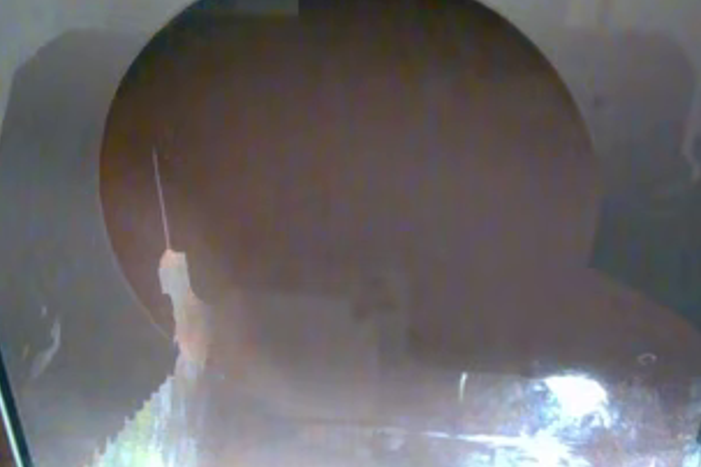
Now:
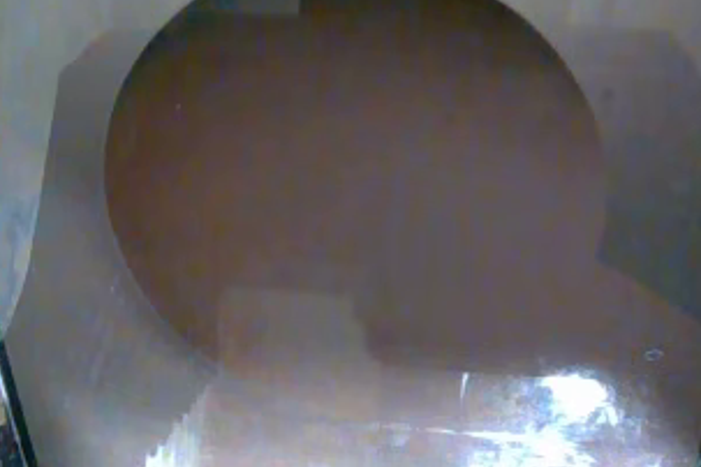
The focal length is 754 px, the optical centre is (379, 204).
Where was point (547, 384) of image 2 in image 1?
[542, 387]
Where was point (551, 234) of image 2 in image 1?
[540, 238]
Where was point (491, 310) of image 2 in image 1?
[481, 314]
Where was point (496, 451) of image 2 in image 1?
[491, 455]
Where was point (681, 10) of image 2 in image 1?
[666, 15]
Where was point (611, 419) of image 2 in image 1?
[605, 422]
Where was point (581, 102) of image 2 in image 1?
[568, 107]
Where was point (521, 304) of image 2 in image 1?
[511, 307]
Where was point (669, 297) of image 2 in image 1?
[658, 300]
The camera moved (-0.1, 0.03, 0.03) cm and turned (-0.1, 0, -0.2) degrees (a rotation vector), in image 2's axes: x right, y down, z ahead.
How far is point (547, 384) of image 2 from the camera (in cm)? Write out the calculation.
Same point in image 1: (542, 387)
Lens distortion: small
Corrected for the turn = (542, 387) rotated by (0.1, 0, 0.2) degrees = (541, 386)
Parallax in x = 541 - 547 = -6 px, too small to triangulate
Estimated depth: about 8.0 cm
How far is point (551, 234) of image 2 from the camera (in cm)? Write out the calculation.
Same point in image 1: (540, 238)
Lens distortion: small
Corrected for the turn = (540, 238) rotated by (0.1, 0, 0.2) degrees = (540, 237)
Parallax in x = 540 - 551 = -11 px
Pixels from centre = 540 - 379 = 161 px
Depth = (focal length * move right - pixels from centre * move ahead) / parallax = (754 * (-0.1) - 161 * 0.03) / (-11) = (-75.4 - 4.83) / (-11) = -80.23 / (-11) = 7.3 cm
